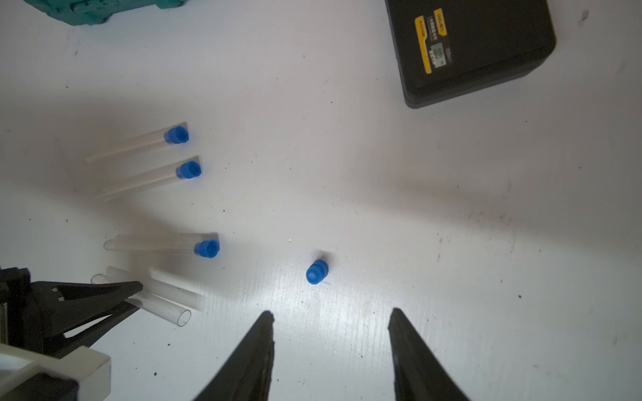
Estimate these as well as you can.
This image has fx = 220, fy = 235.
Q1. How much distance separates the camera from the blue stopper at (207, 248) (cm)? Answer in JSON.
A1. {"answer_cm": 22.4}

Q2. How far from the camera would you say the spot at pixel (507, 317) is (cm)? Answer in JSON.
A2. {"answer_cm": 16.4}

Q3. Give the depth of the black case at (479, 48) relative to the camera. (in cm) Answer in JSON.
A3. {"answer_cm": 14.8}

Q4. So how far away from us is the loose stopper at (316, 272) in this picture (cm)? Answer in JSON.
A4. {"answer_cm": 18.7}

Q5. What depth would a depth sensor at the camera report for the spot at pixel (330, 286) (cm)? Answer in JSON.
A5. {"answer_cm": 20.0}

Q6. What is the depth value of the spot at pixel (429, 297) (cm)? Answer in JSON.
A6. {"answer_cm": 17.8}

